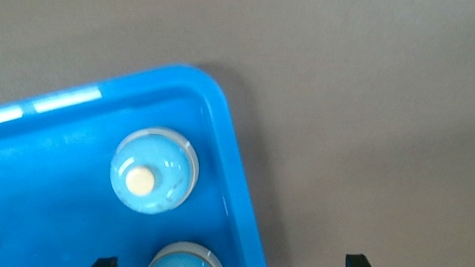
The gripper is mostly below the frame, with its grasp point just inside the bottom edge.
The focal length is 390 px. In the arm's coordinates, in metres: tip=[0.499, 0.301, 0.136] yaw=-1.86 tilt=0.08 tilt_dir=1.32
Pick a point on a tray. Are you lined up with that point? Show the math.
Tray: pixel (24, 186)
Where the gripper would land: (256, 178)
Error right in the picture ≈ -0.187 m
Error up in the picture ≈ -0.006 m
Picture right, in the arm's axes = (cos(yaw), sin(yaw)) = (cos(-1.86), sin(-1.86)) = (-0.285, -0.958)
Picture up, in the arm's axes = (-sin(yaw), cos(yaw)) = (0.958, -0.285)
Move = error right × picture right + error up × picture up = -0.187 × (-0.285, -0.958) + (-0.006) × (0.958, -0.285) = (0.048, 0.181) m
New position = tip + move = (0.499, 0.301) + (0.048, 0.181) = (0.547, 0.482) m
Distance to move = √(0.048² + 0.181²) = 0.187 m
Lined up (within 0.02 m)? 0.187 ≥ 0.02, so no
